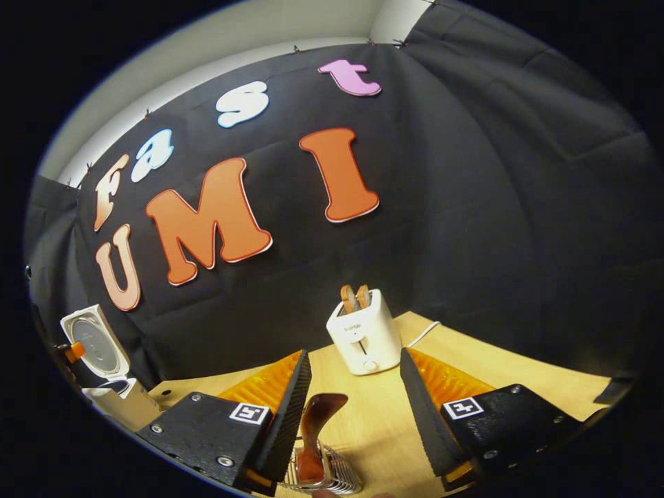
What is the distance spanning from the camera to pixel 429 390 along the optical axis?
3.10 inches

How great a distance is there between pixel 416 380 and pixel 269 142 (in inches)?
29.23

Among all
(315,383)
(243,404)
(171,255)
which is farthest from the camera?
(171,255)

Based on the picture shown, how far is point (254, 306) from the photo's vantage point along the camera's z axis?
643 millimetres

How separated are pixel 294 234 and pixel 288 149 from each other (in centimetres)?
30.6

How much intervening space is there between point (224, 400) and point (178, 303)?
73.6 cm

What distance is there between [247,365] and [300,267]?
464 mm

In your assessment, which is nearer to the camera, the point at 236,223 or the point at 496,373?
the point at 496,373

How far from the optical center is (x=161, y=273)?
0.59 metres

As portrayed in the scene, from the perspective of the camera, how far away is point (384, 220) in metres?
0.68

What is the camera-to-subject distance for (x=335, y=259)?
0.67 m

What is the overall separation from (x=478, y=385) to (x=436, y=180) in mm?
703

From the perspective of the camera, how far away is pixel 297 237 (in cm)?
64.4

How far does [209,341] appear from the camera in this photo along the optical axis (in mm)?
631

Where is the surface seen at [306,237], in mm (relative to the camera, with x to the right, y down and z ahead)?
(-74, -38, 648)

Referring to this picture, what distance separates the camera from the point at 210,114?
598mm

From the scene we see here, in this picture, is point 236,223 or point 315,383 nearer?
point 315,383

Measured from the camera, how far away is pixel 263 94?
23.97 inches

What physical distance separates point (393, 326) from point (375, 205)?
0.41 meters

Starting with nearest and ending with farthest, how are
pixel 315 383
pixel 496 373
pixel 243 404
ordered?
pixel 243 404
pixel 496 373
pixel 315 383

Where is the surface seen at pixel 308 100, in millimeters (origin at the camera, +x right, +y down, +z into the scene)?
(-96, -596, 617)

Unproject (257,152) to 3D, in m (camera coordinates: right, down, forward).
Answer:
(-0.238, -0.343, 0.609)

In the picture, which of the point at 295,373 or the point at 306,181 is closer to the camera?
the point at 295,373
